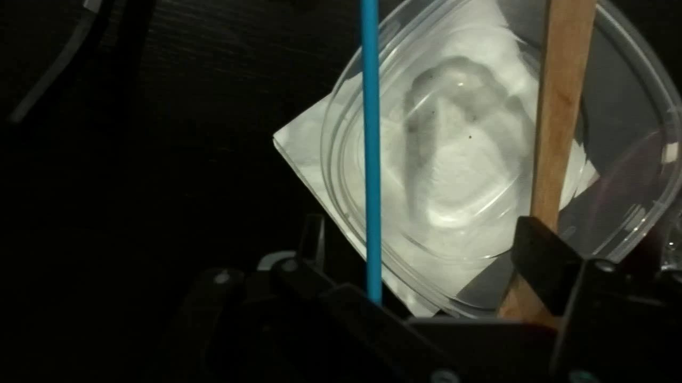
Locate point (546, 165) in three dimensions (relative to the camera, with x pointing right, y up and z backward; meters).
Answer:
(0.093, 0.013, -0.179)

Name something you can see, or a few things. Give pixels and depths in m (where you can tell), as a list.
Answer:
- slim blue pen [373, 160]
- brown wooden spoon [564, 101]: 0.171 m
- squarish clear plastic bowl [469, 202]

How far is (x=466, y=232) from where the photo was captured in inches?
11.34

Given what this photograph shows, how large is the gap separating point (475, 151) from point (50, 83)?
259 millimetres

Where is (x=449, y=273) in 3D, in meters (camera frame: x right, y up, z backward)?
(0.080, -0.060, -0.292)

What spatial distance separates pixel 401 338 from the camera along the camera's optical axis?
8.0 cm

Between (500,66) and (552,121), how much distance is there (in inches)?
4.08

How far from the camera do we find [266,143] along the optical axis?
10.66 inches

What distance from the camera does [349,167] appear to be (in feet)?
0.89

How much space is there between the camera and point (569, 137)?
17.5cm

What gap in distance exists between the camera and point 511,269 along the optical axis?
0.29m

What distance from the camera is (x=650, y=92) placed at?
189 mm

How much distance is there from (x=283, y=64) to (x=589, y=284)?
0.22 meters

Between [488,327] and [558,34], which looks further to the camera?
[558,34]

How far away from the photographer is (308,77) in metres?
0.26

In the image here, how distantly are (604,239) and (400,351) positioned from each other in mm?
187

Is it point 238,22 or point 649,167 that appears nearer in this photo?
point 649,167

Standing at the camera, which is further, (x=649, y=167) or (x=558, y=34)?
(x=649, y=167)
